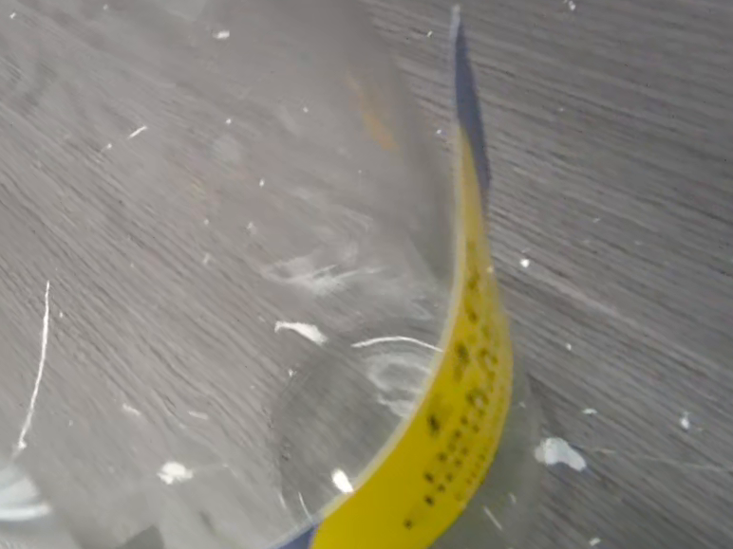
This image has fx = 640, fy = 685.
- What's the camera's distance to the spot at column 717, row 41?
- Roughly 221mm from the viewpoint.
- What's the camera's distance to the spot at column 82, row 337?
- Roughly 221mm from the viewpoint.
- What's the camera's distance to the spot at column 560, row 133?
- Roughly 219mm from the viewpoint.
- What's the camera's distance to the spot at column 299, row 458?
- Roughly 197mm from the viewpoint.
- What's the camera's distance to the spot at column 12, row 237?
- Roughly 243mm from the viewpoint.
